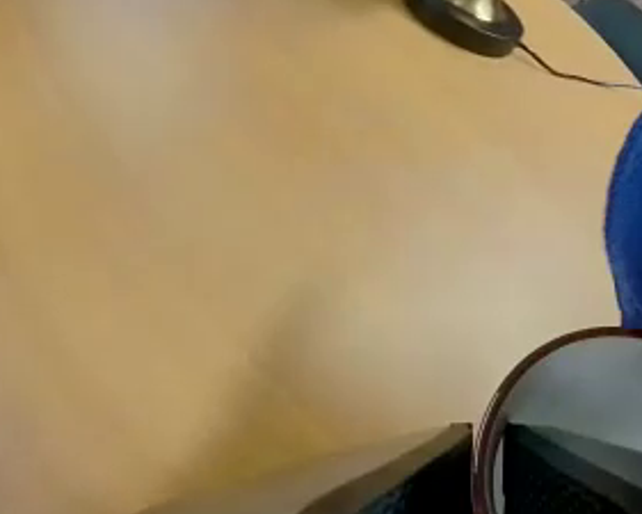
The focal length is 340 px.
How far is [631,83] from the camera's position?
1.191 feet

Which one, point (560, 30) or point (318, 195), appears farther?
point (560, 30)

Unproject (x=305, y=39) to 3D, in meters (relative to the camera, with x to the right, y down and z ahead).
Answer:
(-0.021, -0.151, 0.235)

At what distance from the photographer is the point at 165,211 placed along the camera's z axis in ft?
0.55

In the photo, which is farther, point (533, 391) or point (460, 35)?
point (460, 35)

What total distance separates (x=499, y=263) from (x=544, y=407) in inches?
4.24

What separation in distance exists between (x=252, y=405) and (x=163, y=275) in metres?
0.06

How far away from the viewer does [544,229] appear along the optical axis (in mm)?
194

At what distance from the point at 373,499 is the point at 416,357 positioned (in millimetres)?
91

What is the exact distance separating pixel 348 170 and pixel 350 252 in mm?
49

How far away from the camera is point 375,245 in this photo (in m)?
0.17

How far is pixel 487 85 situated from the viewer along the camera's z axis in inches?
9.93

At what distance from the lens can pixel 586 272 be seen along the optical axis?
0.18 metres

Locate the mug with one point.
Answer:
(624, 407)

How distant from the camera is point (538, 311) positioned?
167 millimetres

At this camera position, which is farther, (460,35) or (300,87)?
(460,35)

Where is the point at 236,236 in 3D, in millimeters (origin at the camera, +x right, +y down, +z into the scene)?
(-38, -9, 166)

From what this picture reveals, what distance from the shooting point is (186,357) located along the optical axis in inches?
5.56
